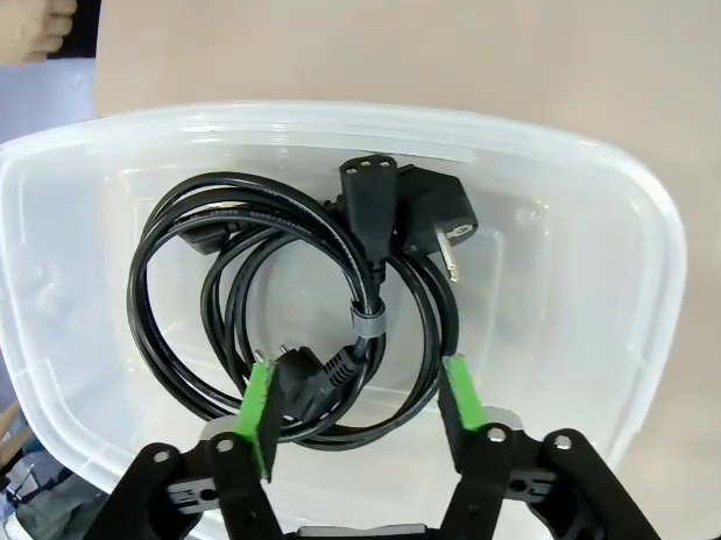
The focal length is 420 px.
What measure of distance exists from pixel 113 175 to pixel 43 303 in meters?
0.098

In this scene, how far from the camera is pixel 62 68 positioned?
4.186ft

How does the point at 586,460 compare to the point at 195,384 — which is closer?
the point at 586,460

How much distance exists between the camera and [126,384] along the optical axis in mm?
287

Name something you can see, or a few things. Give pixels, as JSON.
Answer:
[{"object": "clear plastic bin", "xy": [341, 112]}, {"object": "black cable", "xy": [295, 305]}]

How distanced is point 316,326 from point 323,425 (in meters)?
0.060

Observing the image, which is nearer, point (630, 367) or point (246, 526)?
point (246, 526)

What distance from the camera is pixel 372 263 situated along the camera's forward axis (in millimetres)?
190

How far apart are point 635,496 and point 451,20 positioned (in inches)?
14.07

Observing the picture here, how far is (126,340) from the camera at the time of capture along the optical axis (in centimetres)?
28.9

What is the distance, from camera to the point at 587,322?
22.2 centimetres

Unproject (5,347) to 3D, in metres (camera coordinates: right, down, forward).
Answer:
(-0.229, 0.049, 0.199)

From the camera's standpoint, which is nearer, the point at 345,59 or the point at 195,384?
the point at 345,59

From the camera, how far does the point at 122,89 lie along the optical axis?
25.0 centimetres

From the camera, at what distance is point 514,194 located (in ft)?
0.672

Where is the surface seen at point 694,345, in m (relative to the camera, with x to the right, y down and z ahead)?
(0.214, 0.047, 0.207)

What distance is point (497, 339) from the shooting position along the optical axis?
0.229m

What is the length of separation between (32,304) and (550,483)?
289 mm
